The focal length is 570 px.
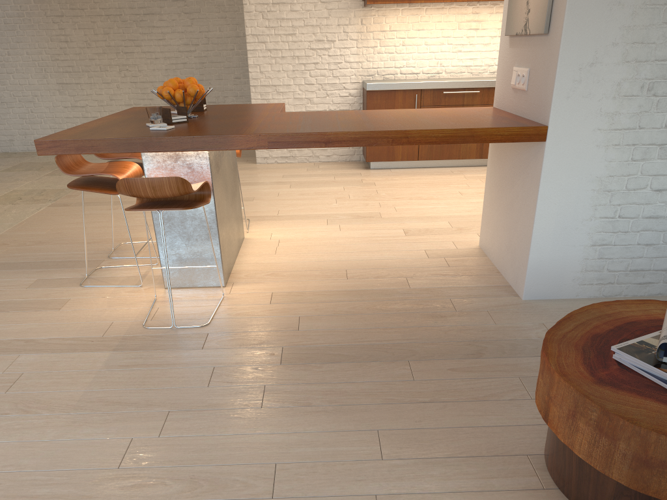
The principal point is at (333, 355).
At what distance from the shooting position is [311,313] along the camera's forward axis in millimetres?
3110

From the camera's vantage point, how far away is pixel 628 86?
2.69 m

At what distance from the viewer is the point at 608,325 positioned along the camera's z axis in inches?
74.6

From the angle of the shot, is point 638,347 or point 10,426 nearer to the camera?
point 638,347

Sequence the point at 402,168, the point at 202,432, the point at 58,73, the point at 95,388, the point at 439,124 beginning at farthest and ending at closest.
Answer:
the point at 58,73 > the point at 402,168 > the point at 439,124 > the point at 95,388 > the point at 202,432

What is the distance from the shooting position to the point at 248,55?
653 cm

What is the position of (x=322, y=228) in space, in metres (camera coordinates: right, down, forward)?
(-0.09, -1.02, 4.56)

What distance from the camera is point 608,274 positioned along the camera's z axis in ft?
10.3

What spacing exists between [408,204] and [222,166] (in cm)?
217

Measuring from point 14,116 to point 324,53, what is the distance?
4.79 m

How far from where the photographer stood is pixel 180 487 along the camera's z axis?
6.24 feet

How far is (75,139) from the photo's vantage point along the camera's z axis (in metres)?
2.75

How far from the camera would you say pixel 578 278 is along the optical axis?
3150 mm

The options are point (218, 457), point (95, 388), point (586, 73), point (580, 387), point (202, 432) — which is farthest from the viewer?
point (586, 73)

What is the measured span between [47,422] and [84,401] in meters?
0.17

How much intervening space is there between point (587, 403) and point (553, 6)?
212 centimetres

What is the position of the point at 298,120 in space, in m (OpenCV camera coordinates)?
(-0.20, -1.34, 3.23)

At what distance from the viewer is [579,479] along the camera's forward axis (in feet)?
5.69

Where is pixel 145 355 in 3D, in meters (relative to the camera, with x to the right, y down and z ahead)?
(-0.90, 0.00, 2.72)

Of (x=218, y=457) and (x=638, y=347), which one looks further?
(x=218, y=457)

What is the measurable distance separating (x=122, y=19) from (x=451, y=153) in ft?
16.0

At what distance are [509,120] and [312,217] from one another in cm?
216

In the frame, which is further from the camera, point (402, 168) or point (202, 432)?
point (402, 168)
